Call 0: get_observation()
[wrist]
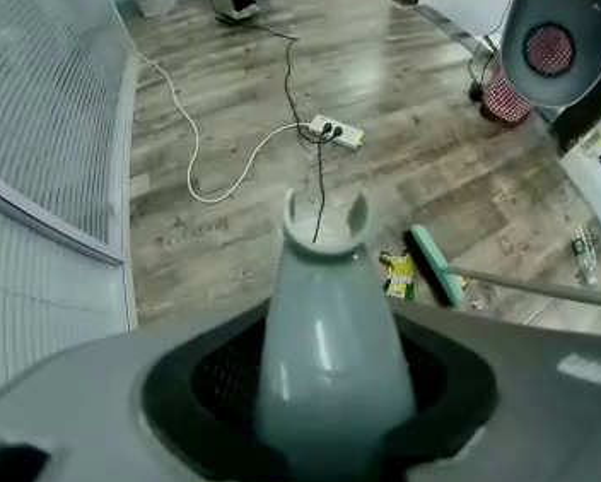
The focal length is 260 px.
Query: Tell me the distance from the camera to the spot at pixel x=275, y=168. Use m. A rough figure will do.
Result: The depth is 0.87 metres.
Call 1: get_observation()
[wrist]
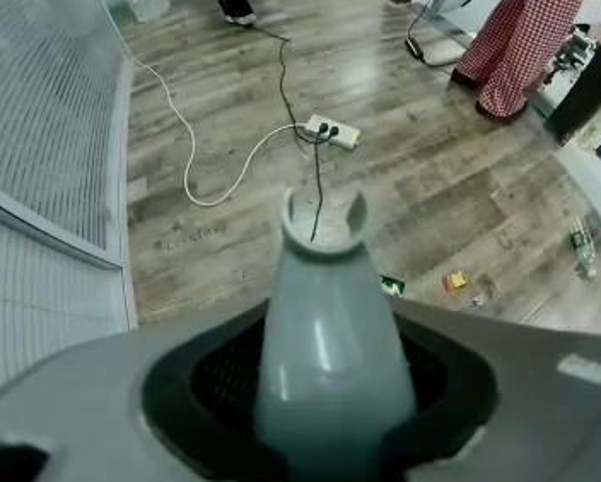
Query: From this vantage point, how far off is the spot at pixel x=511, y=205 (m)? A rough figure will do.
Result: About 0.77 metres from the camera.
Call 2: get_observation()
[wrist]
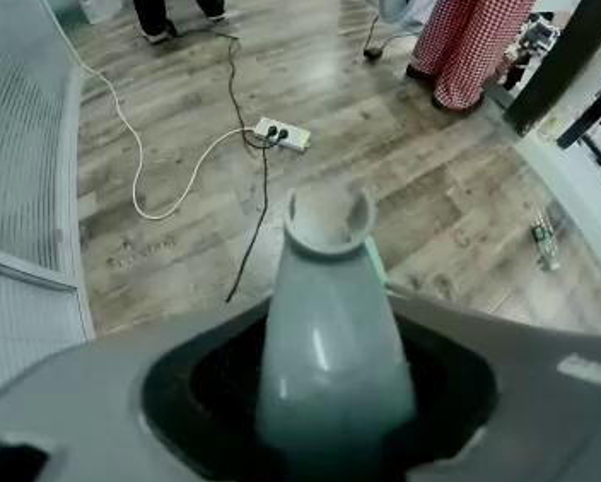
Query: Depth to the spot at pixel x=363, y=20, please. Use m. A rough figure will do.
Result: 1.13 metres.
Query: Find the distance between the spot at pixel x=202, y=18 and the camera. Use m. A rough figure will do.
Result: The camera is 1.15 metres from the spot at pixel x=202, y=18.
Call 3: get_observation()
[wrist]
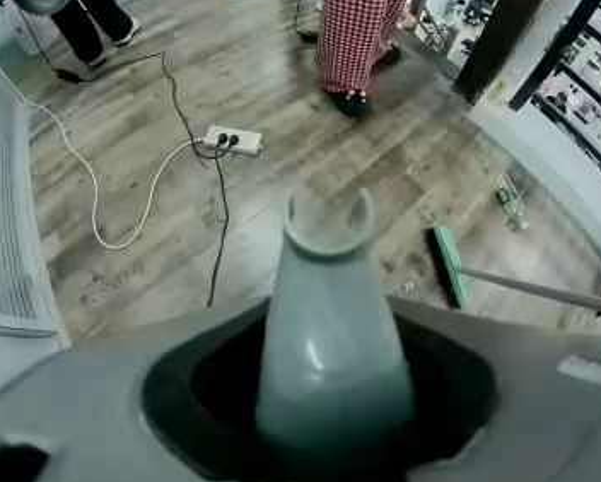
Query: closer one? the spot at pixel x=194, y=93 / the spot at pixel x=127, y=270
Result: Looks like the spot at pixel x=127, y=270.
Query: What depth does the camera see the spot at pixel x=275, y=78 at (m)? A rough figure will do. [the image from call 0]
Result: Roughly 1.03 metres.
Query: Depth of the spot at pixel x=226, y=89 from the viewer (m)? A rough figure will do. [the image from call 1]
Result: 1.02 metres, roughly.
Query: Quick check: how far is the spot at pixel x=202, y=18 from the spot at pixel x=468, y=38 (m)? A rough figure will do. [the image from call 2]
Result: I get 1.51 metres.
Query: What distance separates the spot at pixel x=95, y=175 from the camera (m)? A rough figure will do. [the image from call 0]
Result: Maybe 0.74 metres.
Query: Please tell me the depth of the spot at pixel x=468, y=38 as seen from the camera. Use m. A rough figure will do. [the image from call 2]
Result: The depth is 0.63 metres.
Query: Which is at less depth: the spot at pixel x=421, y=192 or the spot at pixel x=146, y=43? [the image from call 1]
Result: Pretty sure it's the spot at pixel x=421, y=192.
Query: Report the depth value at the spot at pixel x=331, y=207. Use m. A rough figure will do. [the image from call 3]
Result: 0.81 metres, roughly.
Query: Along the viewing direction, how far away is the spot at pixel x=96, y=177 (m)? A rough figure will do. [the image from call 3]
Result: Looks like 0.82 metres.
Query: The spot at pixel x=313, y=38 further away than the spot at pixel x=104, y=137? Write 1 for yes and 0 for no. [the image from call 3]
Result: 1
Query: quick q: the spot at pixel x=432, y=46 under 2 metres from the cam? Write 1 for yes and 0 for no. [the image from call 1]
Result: 1
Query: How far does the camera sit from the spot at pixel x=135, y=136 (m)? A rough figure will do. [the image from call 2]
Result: I'd say 0.89 metres.
